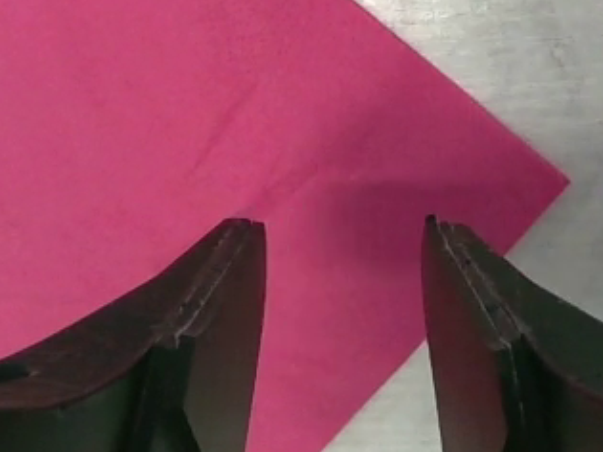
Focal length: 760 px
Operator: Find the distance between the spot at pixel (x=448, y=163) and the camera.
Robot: It's 17.3 cm away.
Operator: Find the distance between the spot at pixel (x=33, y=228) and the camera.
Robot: It's 21.2 cm away.
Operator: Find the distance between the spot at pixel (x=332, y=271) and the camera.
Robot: It's 18.9 cm away.
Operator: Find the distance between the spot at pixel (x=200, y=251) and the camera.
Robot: It's 12.2 cm away.
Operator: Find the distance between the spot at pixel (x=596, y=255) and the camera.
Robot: It's 17.0 cm away.
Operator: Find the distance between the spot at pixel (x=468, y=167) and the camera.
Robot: It's 17.2 cm away.
